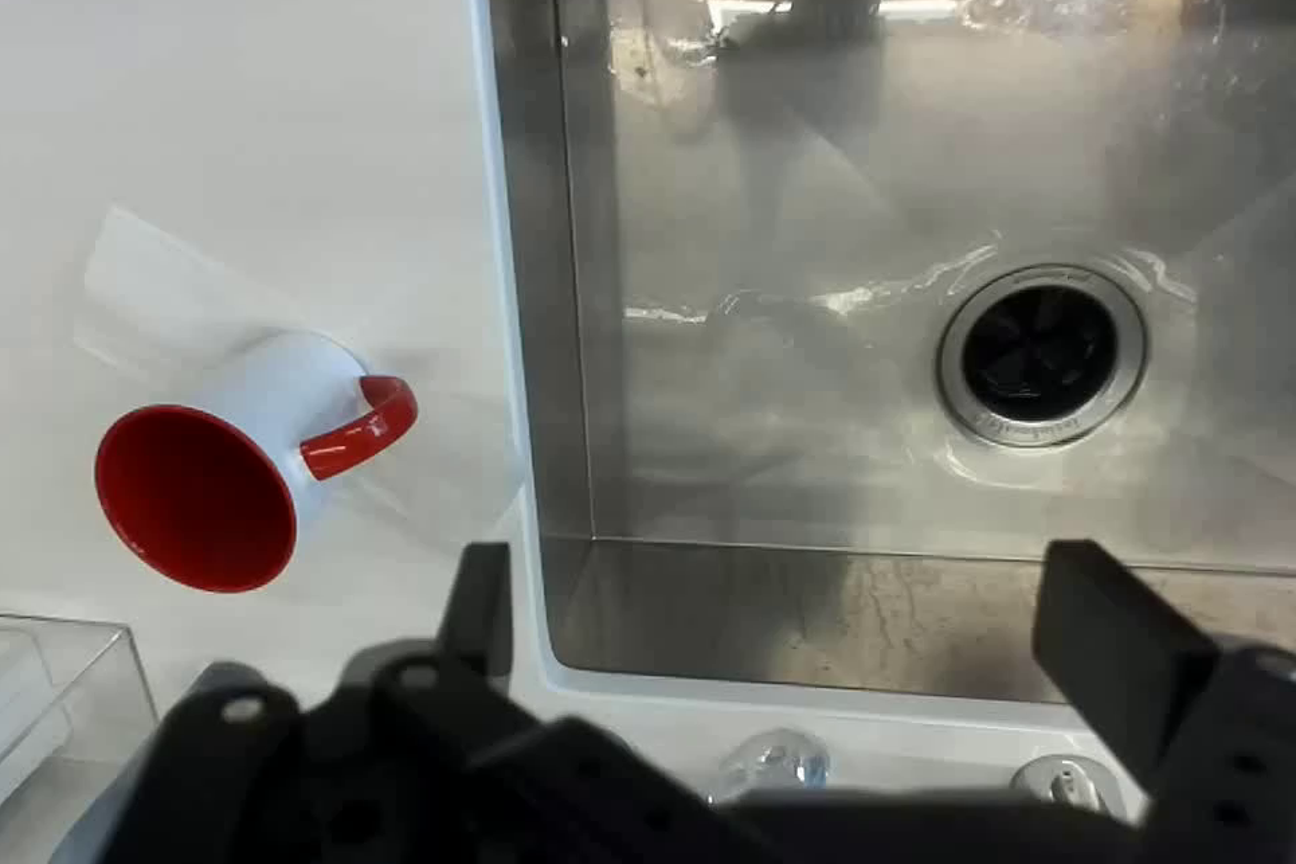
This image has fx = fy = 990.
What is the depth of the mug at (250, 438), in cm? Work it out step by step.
True size ~ 12.9 cm
Opposite edges: (142, 558), (335, 344)
Size in pixels = sqrt((335 - 142)**2 + (558 - 344)**2) = 288 px
Depth = focal length * true size / size in pixels = 990 * 12.9 / 288 = 44.3 cm
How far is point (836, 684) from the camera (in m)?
0.565
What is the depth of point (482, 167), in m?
0.430
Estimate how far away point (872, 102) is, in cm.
55.9
